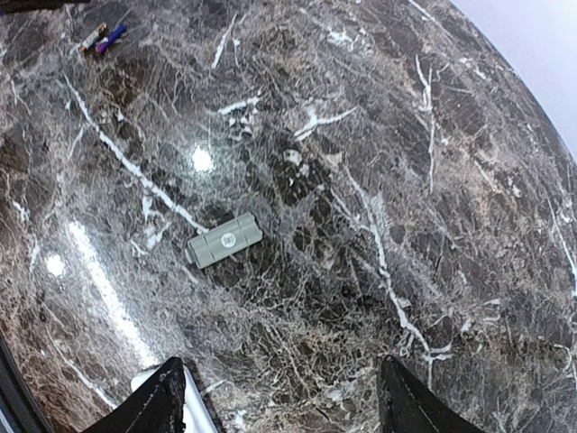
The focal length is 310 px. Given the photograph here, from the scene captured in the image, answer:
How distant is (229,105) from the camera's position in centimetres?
26.6

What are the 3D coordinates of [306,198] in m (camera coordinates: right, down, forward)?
(0.021, -0.015, 0.253)

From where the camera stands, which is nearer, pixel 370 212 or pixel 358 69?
pixel 370 212

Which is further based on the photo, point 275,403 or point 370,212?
point 370,212

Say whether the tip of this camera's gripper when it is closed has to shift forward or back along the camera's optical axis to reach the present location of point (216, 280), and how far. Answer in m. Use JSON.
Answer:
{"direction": "forward", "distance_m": 0.139}

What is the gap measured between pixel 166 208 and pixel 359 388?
217mm

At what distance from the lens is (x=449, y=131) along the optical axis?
0.28m

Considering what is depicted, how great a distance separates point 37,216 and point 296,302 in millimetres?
248

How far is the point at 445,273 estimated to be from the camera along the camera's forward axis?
0.25 meters

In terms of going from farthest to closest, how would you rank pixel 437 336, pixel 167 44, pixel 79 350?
pixel 167 44 > pixel 437 336 > pixel 79 350

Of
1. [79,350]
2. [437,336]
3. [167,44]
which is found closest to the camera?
[79,350]

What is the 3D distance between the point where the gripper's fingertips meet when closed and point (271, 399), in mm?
152

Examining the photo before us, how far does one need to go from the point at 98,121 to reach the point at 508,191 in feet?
1.41

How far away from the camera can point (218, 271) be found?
23.4cm

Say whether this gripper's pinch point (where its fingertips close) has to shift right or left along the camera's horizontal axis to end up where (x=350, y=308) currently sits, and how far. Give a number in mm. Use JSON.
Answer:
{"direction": "right", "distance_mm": 56}

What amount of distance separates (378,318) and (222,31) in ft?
1.05

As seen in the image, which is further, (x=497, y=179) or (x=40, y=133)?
(x=497, y=179)

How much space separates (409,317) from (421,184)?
12.1cm

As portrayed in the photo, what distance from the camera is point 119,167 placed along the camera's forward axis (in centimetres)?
24.4

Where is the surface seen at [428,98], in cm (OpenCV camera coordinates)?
(16.0, -12.7, 29.0)

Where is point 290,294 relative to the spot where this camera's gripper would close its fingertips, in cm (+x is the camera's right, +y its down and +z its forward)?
(0.8, 0.8, 14.2)

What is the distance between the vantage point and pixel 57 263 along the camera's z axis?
221 mm

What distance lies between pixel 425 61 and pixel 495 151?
131mm

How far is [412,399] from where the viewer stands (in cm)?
6.5

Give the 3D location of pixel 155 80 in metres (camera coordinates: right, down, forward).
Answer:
(-0.122, -0.133, 0.266)

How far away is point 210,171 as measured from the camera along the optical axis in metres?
0.25

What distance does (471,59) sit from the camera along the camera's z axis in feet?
1.03
